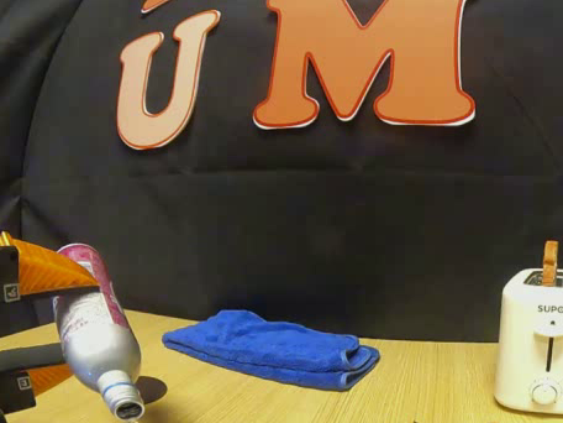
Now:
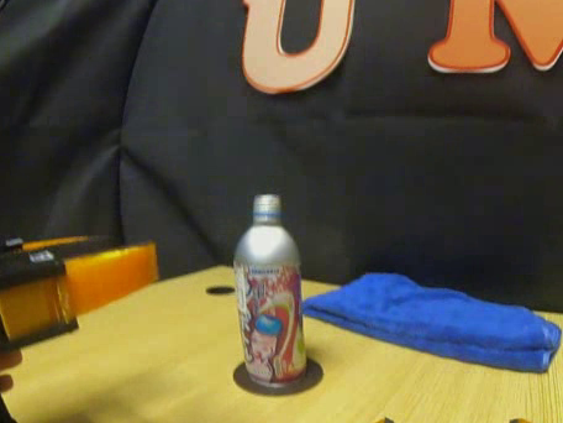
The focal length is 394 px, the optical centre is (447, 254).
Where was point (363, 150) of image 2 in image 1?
[207, 200]
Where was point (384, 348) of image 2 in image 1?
[219, 372]
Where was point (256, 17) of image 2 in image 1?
[128, 76]
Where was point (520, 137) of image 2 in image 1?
[329, 183]
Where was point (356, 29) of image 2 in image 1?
[201, 89]
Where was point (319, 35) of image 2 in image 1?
[173, 95]
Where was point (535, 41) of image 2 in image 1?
[339, 94]
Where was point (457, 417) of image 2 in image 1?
out of view
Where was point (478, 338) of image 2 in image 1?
[290, 363]
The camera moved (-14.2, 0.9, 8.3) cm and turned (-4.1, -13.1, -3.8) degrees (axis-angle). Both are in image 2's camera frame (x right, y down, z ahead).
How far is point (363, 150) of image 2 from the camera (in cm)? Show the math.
In image 1: (207, 200)
Lens distortion: too large to triangulate
Depth ≈ 61.6 cm
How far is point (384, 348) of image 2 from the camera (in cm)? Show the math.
In image 1: (219, 372)
Lens distortion: too large to triangulate
Depth ≈ 47.6 cm
